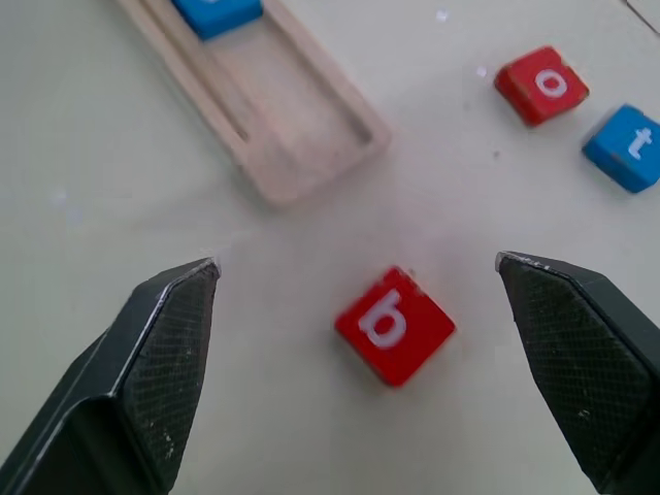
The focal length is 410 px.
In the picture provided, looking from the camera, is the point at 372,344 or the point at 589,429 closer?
the point at 589,429

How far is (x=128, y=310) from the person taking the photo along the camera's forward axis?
0.230 feet

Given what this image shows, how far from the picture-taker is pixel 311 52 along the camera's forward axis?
19.1 centimetres

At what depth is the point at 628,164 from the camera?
0.175 m

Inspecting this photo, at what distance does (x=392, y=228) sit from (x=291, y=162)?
5.0 cm

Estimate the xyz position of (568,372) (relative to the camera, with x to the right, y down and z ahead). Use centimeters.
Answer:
(4.5, 2.3, 7.4)

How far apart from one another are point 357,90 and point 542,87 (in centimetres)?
8.4

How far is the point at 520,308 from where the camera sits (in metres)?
0.093

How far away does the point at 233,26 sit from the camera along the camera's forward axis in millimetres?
185

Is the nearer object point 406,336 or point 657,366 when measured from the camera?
point 657,366

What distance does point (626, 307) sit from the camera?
0.218 feet

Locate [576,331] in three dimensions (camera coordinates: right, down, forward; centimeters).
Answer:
(4.5, 1.5, 7.1)

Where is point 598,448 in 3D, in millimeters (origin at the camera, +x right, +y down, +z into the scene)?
(45, 33, 66)

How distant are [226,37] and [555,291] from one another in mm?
174

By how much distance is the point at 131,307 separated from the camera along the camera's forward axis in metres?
0.071

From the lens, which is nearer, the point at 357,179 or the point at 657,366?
the point at 657,366

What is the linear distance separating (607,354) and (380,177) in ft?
0.399

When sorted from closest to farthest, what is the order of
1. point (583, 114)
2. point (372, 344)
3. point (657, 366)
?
1. point (657, 366)
2. point (372, 344)
3. point (583, 114)

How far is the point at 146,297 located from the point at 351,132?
0.427 ft

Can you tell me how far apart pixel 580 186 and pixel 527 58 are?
6.4 centimetres

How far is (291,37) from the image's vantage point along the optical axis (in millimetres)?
191

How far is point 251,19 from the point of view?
18.8 cm

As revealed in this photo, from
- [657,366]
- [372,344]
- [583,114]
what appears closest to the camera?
[657,366]
